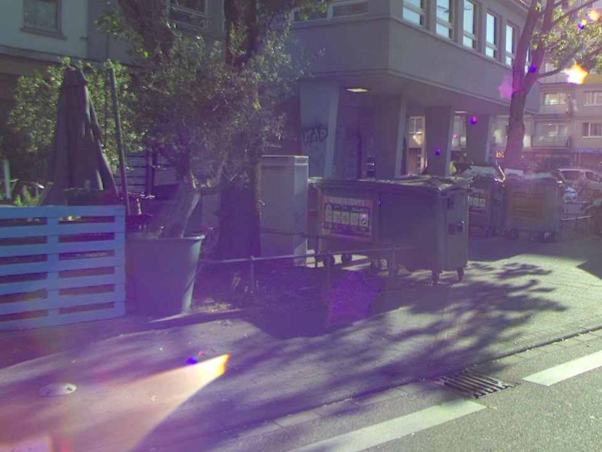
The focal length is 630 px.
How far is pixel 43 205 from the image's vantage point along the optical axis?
580 cm

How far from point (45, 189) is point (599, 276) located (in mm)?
7212

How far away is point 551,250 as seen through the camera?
11035 millimetres

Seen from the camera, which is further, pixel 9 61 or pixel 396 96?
pixel 396 96

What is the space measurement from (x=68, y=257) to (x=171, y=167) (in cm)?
118

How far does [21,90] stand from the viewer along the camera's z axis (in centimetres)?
842

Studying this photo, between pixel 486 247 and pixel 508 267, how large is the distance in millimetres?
2388

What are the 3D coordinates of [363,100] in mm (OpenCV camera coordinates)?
(2609, -4983, 25669)

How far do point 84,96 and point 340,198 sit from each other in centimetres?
364

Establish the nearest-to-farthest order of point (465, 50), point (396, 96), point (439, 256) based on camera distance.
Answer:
1. point (439, 256)
2. point (465, 50)
3. point (396, 96)

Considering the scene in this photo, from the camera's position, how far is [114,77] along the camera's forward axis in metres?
7.81

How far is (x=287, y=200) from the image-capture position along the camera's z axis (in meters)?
9.39

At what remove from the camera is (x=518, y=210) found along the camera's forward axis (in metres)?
13.1

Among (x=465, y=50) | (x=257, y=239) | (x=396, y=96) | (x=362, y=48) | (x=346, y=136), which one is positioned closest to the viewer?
(x=257, y=239)

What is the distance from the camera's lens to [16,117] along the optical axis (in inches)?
327

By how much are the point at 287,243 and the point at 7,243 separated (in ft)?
14.3

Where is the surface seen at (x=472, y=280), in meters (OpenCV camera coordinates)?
(2.31, 0.71, 8.27)

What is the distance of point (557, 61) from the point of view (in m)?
15.0

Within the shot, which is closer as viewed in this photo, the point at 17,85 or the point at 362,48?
the point at 17,85

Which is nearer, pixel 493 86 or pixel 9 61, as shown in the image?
pixel 9 61

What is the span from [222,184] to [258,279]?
1.81m

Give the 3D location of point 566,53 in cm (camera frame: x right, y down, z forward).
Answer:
(656, -410, 1455)

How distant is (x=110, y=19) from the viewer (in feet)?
23.6
